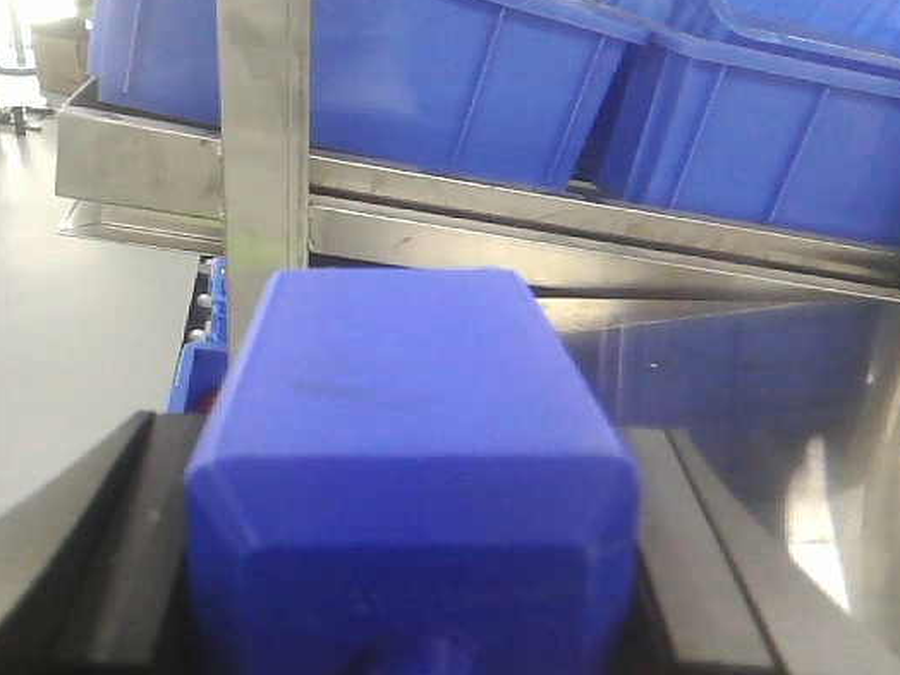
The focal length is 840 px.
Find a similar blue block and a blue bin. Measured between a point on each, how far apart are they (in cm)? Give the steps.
Similar blue block: pixel (413, 488), depth ≈ 7.5 cm
Blue bin: pixel (725, 131), depth ≈ 74.9 cm
Difference in the image plane ≈ 34.1 cm
Depth difference = 74.9 - 7.5 = 67.4 cm
Distance = sqrt(difference in the image plane^2 + depth difference^2) = sqrt(34.1^2 + 67.4^2) = 75.5 cm
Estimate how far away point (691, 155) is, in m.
0.755
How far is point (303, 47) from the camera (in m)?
0.574
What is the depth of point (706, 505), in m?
0.093
